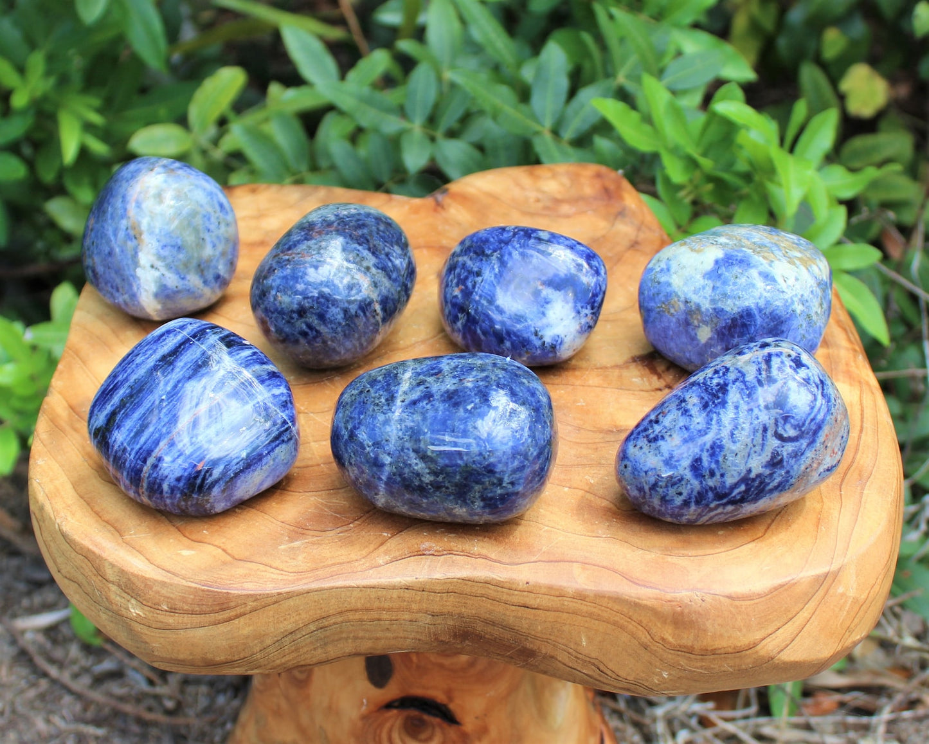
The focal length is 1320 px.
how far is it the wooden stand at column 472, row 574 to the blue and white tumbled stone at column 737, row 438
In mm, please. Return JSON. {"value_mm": 85}
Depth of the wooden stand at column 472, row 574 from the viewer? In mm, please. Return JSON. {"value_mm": 370}
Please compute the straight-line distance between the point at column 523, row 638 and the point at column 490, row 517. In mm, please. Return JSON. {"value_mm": 35}
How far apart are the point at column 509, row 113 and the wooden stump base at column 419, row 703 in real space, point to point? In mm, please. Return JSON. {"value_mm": 228}
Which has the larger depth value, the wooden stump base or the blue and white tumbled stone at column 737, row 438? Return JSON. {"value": "wooden stump base"}
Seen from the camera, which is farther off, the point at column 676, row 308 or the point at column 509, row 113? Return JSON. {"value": "point at column 509, row 113"}
